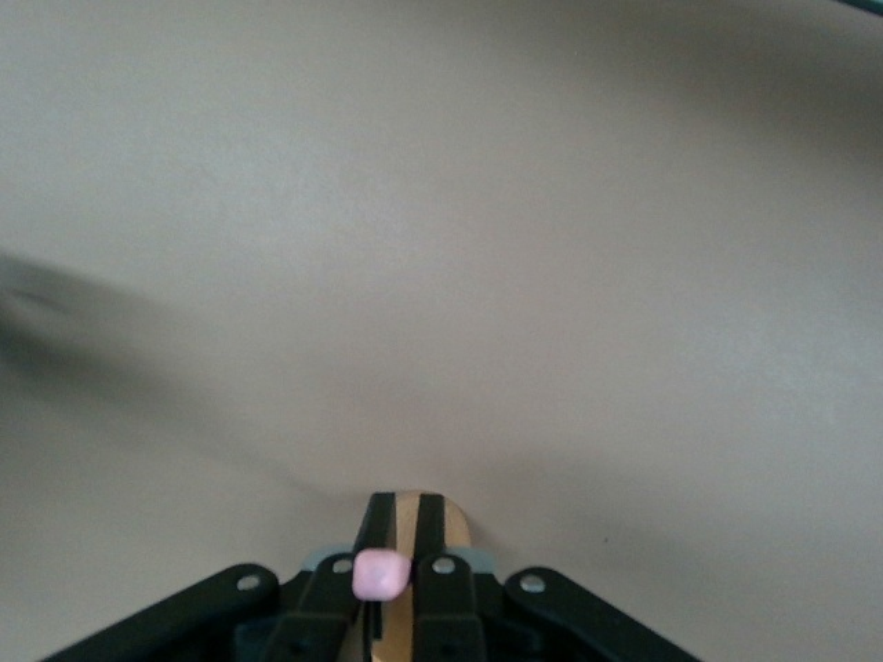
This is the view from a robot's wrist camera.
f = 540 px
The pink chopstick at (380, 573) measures 1.3 cm across.
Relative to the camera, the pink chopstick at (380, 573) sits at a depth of 11.2 cm.
